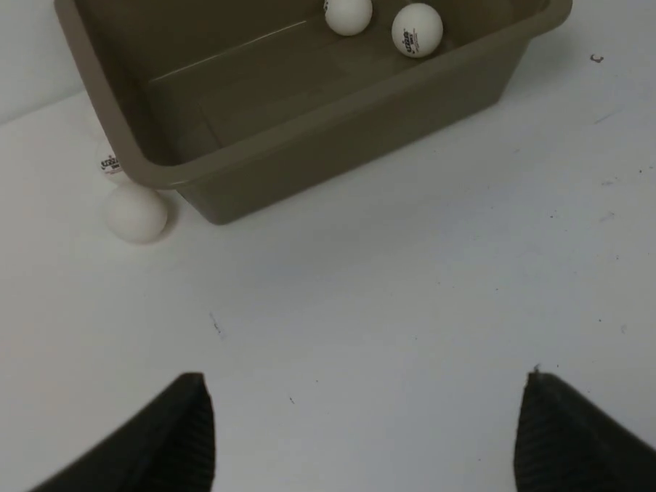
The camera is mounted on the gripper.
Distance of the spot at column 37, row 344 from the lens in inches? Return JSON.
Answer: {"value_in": 16.7}
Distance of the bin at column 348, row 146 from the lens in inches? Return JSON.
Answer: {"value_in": 17.3}
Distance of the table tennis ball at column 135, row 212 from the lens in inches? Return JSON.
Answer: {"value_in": 17.5}
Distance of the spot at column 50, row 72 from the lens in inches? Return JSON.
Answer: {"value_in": 20.5}
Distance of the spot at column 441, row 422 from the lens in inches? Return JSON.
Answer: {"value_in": 14.9}
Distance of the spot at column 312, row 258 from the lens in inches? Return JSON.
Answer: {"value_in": 17.7}
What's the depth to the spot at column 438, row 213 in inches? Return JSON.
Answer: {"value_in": 18.3}
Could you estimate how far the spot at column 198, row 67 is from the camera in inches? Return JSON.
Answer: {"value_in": 21.4}
